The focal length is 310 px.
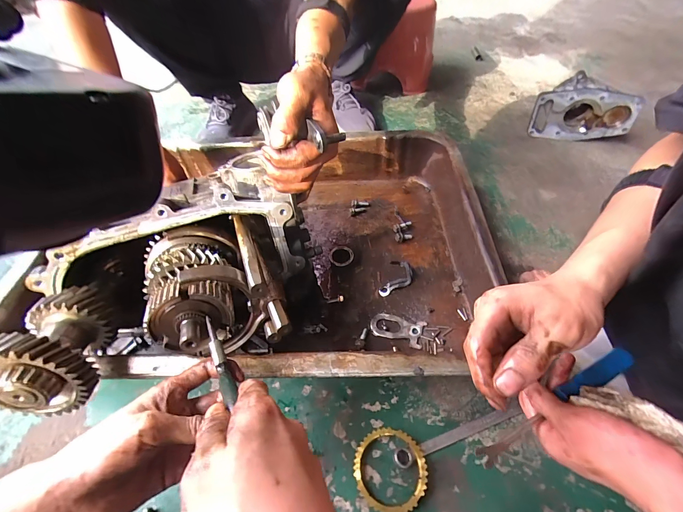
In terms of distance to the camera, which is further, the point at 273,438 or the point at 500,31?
the point at 500,31

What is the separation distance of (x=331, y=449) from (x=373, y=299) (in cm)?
20.3

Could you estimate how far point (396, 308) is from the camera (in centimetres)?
45.5

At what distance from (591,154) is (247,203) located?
0.803 m

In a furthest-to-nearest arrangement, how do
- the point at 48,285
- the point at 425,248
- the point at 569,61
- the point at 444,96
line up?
the point at 569,61, the point at 444,96, the point at 425,248, the point at 48,285

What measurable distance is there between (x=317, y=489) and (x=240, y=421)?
0.048 m

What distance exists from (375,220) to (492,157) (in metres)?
0.374

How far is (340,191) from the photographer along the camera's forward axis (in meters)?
0.626

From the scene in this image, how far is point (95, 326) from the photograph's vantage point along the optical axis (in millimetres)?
310

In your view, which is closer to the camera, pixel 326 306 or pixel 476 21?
pixel 326 306

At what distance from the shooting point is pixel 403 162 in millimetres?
604

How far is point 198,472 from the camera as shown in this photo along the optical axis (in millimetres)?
138

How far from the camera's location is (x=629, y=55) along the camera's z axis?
1052mm

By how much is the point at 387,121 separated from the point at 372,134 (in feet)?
1.048

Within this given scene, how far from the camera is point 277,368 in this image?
1.023 ft

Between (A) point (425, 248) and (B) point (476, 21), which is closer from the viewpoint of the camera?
(A) point (425, 248)

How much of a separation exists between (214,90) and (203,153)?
0.194 metres

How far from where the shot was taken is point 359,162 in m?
0.596

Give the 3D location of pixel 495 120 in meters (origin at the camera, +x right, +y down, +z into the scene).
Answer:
(0.413, -0.364, 0.827)

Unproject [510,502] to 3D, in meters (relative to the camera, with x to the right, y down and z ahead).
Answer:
(0.179, 0.261, 0.326)

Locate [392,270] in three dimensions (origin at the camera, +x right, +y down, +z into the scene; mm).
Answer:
(84, 23, 502)

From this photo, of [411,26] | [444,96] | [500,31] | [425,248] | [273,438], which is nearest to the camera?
[273,438]

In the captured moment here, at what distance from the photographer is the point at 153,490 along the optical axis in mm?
228
